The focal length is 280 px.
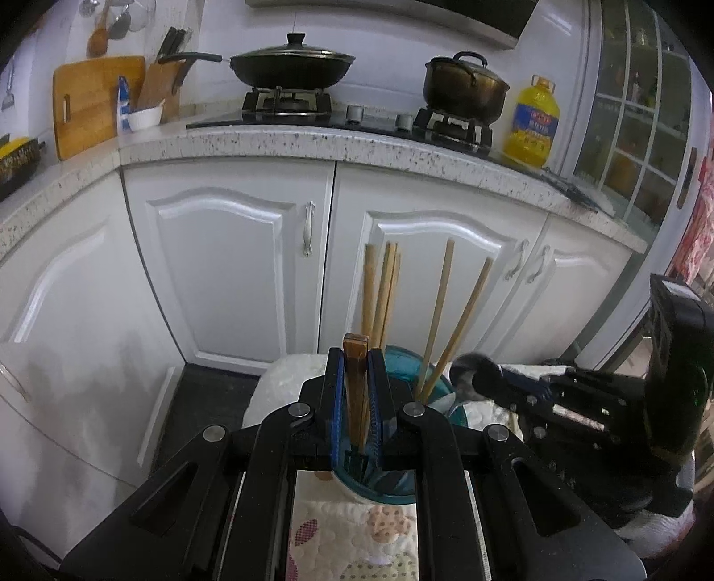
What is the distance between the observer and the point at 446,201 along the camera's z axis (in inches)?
17.73

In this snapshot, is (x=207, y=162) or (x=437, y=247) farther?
(x=437, y=247)

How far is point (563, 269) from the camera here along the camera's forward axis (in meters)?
0.543

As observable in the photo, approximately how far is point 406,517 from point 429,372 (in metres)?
0.172

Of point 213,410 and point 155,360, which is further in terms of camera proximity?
point 213,410

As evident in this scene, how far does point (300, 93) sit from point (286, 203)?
0.399 metres

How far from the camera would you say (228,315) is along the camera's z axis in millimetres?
638

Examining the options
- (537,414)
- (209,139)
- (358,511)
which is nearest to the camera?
(537,414)

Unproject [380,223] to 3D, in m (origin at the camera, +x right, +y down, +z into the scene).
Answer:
(0.049, -0.124, 0.483)

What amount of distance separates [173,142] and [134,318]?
1.369 feet

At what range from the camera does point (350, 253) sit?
523 mm

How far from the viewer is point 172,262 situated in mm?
529

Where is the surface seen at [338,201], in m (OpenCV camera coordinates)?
(-0.025, -0.155, 0.454)

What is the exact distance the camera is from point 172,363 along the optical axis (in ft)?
2.307

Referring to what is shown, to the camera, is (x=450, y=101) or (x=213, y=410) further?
(x=213, y=410)

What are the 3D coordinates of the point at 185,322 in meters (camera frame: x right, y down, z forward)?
(-0.466, 0.083, 0.660)

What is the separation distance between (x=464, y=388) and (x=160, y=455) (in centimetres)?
85.3

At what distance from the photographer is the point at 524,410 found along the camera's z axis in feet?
0.401

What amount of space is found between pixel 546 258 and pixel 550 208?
0.498 ft

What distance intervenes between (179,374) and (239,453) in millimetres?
884

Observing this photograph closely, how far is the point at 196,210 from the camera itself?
17.71 inches

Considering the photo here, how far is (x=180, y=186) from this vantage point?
16.24 inches

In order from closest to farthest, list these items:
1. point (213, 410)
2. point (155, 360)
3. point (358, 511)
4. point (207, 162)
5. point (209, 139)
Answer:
point (358, 511) < point (209, 139) < point (207, 162) < point (155, 360) < point (213, 410)
